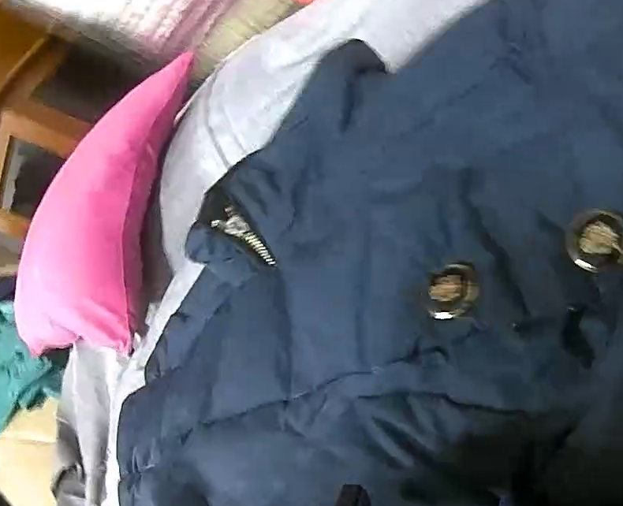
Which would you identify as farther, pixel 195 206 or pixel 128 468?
pixel 195 206

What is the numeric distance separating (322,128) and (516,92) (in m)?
0.126

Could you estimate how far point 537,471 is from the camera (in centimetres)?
9.5

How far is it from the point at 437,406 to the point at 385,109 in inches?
6.41

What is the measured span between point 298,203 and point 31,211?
42.00 inches

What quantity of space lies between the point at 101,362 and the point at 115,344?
20.1 centimetres

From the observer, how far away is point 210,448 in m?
0.181

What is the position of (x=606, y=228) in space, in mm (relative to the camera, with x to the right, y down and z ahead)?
(67, -9, 97)

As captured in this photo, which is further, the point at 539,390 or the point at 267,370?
the point at 267,370

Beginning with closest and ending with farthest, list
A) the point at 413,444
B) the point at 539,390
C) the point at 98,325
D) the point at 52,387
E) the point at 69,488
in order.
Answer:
the point at 539,390
the point at 413,444
the point at 98,325
the point at 69,488
the point at 52,387

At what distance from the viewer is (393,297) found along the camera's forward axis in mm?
137

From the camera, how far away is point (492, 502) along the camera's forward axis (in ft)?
0.331

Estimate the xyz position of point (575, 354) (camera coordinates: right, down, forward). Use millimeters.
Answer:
(58, 21, 94)

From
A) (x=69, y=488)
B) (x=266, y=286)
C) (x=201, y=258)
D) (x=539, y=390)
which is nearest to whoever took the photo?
(x=539, y=390)

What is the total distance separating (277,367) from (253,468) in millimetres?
37

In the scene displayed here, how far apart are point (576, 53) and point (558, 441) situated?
0.433 feet

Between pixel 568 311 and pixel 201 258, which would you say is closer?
pixel 568 311

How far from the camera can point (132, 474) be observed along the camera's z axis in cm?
31.7

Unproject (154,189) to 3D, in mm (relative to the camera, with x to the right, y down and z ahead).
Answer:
(-211, -92, 627)

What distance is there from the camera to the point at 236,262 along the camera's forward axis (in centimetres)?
30.5

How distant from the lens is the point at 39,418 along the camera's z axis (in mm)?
756

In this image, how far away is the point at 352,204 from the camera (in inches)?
9.15

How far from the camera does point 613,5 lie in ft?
0.443
